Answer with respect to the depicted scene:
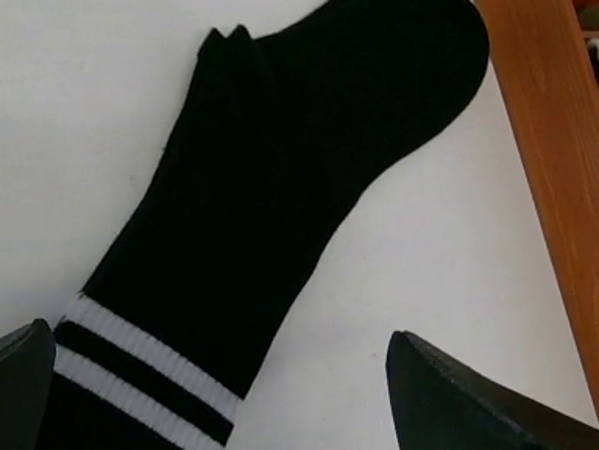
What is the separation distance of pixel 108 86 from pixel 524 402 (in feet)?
0.600

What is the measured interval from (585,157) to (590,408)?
0.140 metres

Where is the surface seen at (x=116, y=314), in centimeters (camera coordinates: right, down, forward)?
(-6.3, 3.1, 20.5)

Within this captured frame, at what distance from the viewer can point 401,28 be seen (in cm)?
31.5

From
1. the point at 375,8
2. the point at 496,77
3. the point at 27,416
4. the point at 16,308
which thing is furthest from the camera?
the point at 496,77

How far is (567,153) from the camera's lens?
1.121ft

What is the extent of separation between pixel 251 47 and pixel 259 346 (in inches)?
4.83

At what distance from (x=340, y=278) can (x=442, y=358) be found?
5.71 inches

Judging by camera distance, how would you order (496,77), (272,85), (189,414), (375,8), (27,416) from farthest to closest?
(496,77) > (375,8) > (272,85) > (189,414) > (27,416)

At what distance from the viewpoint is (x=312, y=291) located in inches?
10.16

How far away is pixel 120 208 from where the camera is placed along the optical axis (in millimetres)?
217

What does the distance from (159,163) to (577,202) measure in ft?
0.757

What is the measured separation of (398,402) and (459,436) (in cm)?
4.0

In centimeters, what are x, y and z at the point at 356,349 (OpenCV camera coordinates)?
(2.4, 5.4, 26.5)

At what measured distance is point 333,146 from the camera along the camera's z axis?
0.276 m

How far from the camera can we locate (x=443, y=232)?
1.023ft

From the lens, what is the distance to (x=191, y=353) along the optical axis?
21.6 centimetres

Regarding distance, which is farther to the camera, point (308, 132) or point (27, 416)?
point (308, 132)

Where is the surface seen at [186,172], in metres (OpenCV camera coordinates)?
(-0.043, -0.020, 0.231)

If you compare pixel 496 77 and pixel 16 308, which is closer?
pixel 16 308

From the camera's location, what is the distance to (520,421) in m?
0.091

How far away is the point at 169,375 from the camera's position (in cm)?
21.1

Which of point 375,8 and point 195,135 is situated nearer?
point 195,135
